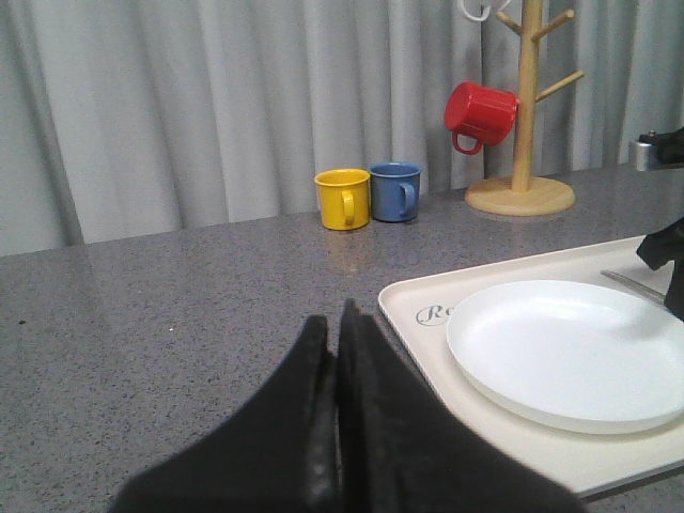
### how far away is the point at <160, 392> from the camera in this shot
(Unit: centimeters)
The distance between the lens and the point at <160, 392> is 42 cm.

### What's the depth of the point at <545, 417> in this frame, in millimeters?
Relative to the camera, the point at <545, 417> sits at a depth of 344 mm.

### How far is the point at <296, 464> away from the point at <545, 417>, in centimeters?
The point at <296, 464> and the point at <545, 417> are 33 cm apart.

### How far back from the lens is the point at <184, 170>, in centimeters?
In camera coordinates, the point at <184, 170> has a depth of 76 cm.

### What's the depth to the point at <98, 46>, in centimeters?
The point at <98, 46> is at a depth of 66 cm.

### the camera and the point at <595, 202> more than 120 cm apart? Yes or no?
No

